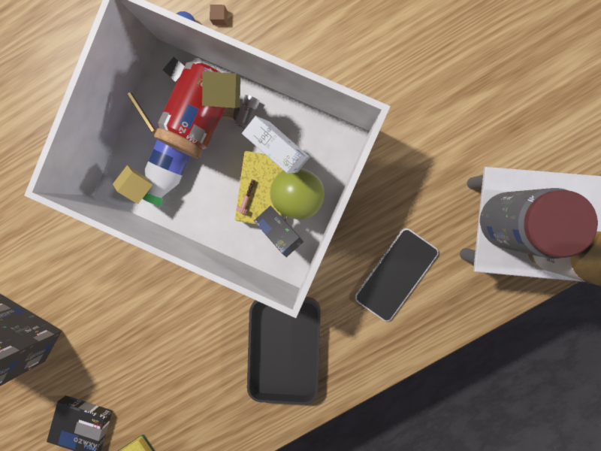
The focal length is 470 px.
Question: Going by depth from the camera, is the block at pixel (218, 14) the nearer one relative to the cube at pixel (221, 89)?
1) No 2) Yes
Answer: 1) No

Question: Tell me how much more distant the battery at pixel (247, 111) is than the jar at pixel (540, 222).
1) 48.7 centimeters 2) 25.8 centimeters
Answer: 2) 25.8 centimeters

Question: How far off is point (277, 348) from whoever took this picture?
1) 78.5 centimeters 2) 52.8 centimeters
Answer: 1) 78.5 centimeters

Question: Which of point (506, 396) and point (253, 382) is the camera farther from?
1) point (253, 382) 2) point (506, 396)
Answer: 2) point (506, 396)

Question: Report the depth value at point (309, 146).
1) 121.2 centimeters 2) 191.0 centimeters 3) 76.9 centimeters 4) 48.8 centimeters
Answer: 3) 76.9 centimeters

